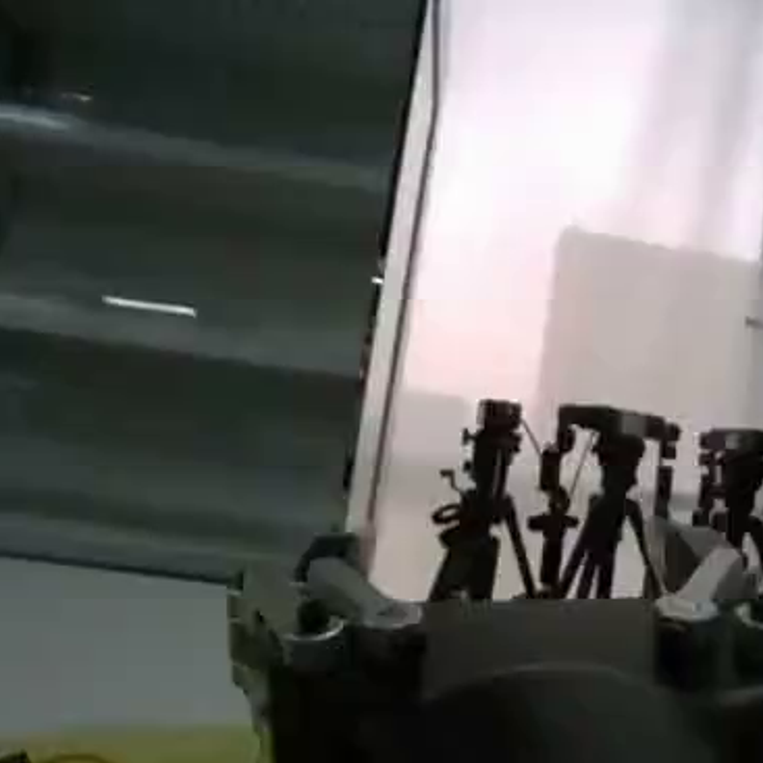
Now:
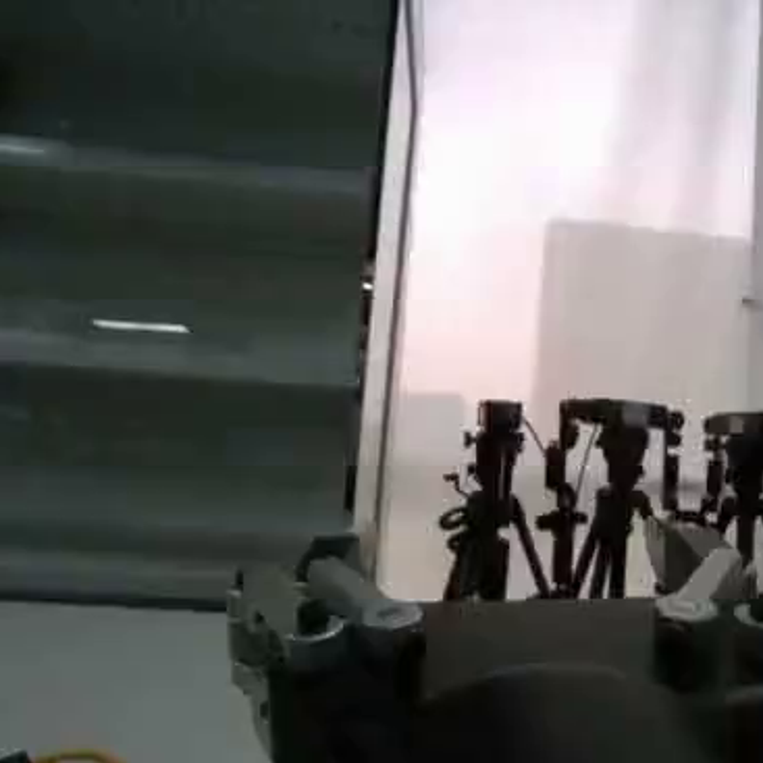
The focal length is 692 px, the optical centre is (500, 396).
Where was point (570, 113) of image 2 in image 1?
[590, 123]
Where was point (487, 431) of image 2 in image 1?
[485, 430]
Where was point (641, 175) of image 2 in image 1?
[655, 189]
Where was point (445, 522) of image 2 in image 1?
[439, 517]
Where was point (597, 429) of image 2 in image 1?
[594, 435]
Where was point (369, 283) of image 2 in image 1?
[379, 278]
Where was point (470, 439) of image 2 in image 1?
[468, 436]
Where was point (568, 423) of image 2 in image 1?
[566, 427]
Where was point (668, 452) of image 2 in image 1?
[662, 463]
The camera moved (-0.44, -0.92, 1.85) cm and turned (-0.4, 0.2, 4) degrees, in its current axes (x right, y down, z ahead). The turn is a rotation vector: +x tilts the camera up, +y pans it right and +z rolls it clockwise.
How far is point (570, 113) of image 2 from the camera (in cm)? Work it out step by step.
In image 1: (590, 123)
Lens distortion: small
Corrected for the turn = (590, 123) rotated by (0.4, -0.2, -4) degrees = (568, 112)
Shift in x = 568 − 570 = -2 px, too small to triangulate
Estimated depth ≈ 185.8 cm
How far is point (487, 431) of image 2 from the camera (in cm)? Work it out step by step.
In image 1: (485, 430)
Lens distortion: small
Corrected for the turn = (485, 430) rotated by (0.4, -0.2, -4) degrees = (485, 426)
Shift in y = 426 − 431 = -5 px, too small to triangulate
Estimated depth ≈ 128.6 cm
